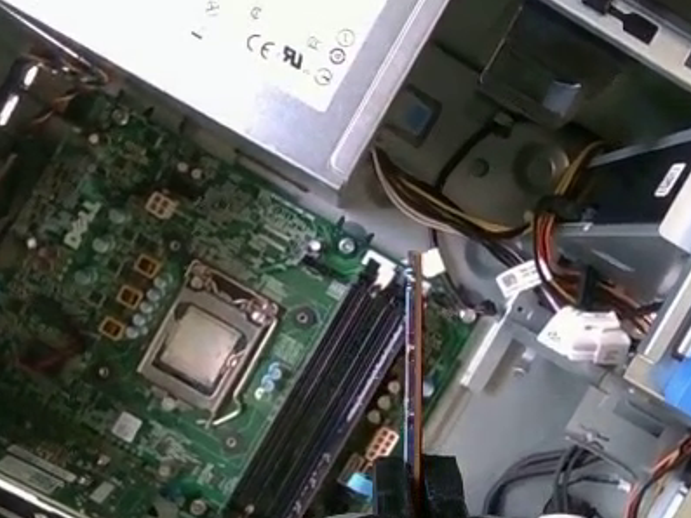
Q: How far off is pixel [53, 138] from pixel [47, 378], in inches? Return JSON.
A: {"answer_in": 4.9}
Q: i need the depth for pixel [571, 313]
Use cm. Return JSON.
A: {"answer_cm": 25.6}
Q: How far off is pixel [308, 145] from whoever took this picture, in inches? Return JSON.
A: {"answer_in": 8.3}
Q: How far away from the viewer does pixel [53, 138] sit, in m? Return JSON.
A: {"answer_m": 0.321}
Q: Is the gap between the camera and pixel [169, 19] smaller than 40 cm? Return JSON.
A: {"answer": true}
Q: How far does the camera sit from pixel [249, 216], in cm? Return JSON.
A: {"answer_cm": 35.4}
